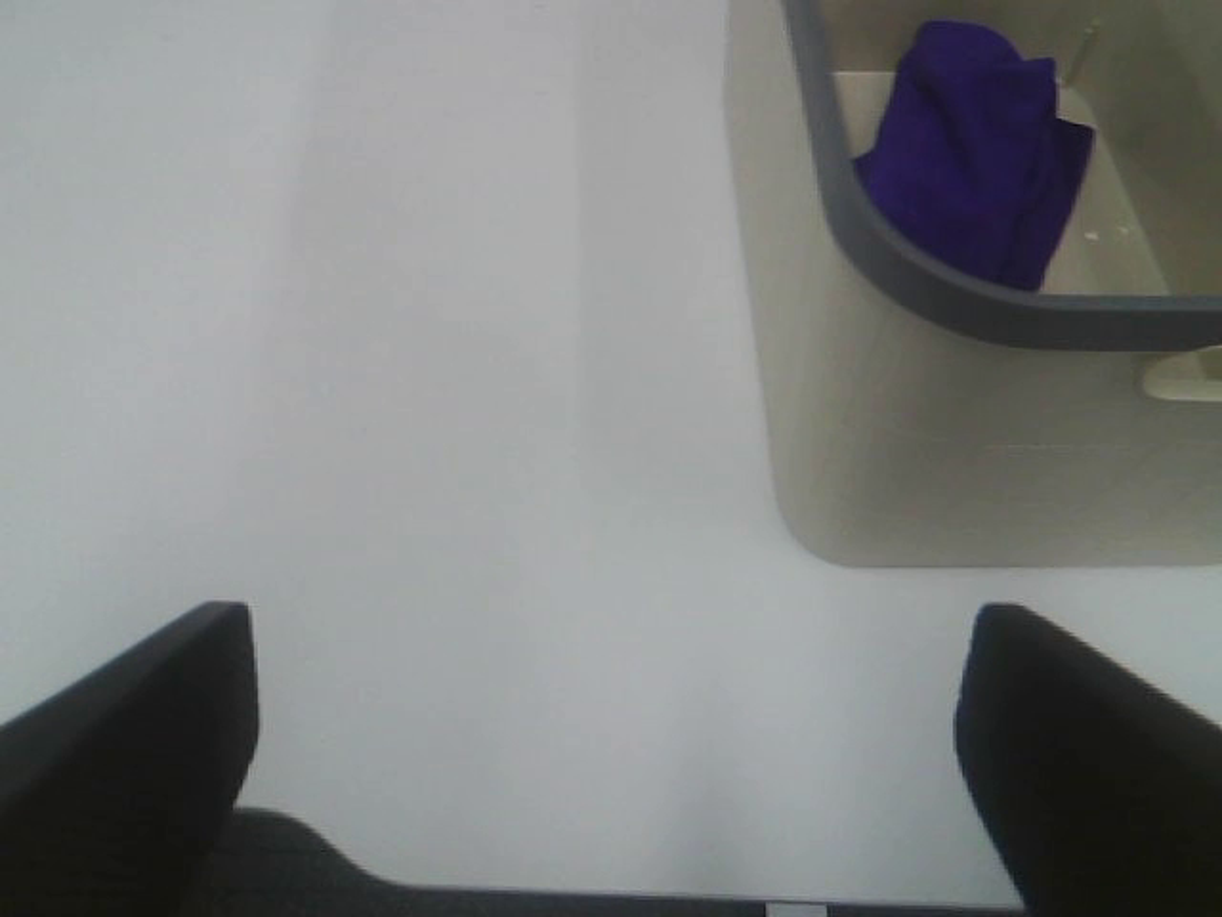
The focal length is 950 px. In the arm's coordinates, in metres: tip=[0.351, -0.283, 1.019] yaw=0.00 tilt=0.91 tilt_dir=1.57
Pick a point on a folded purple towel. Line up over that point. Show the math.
Folded purple towel: pixel (974, 146)
Where the gripper would land: (597, 899)
Offset right in the picture ≈ 0.180 m
Offset up in the picture ≈ 0.315 m
Picture right, in the arm's axes = (cos(yaw), sin(yaw)) = (cos(0.00), sin(0.00)) = (1.000, 0.000)
Picture up, in the arm's axes = (-sin(yaw), cos(yaw)) = (0.000, 1.000)
Move = offset right · picture right + offset up · picture up = 0.180 · (1.000, 0.000) + 0.315 · (0.000, 1.000) = (0.180, 0.315) m
Target = tip + move = (0.351, -0.283) + (0.180, 0.315) = (0.531, 0.032) m
Length of the move = √(0.180² + 0.315²) = 0.363 m
Lined up already (within 0.02 m)? 0.363 ≥ 0.02, so no
